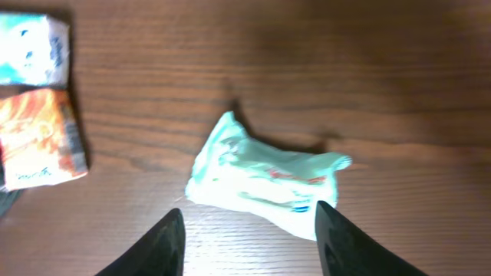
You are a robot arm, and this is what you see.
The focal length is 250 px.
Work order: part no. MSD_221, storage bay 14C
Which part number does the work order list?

MSD_221

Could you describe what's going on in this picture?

A crumpled pale-teal item, perhaps a packet or cloth, lies on a dark brown wood-grain surface, with two dark gripper fingers reaching in from the bottom edge. At the left edge, parts of another pale-teal item and an orange-brown one are visible. The image is rather blurry.

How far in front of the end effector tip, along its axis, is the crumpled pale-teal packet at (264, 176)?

8.0 cm

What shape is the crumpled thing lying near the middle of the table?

It is an irregular, roughly four-sided shape with pointed corners.

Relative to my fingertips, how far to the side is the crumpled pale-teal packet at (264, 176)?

1.5 cm right

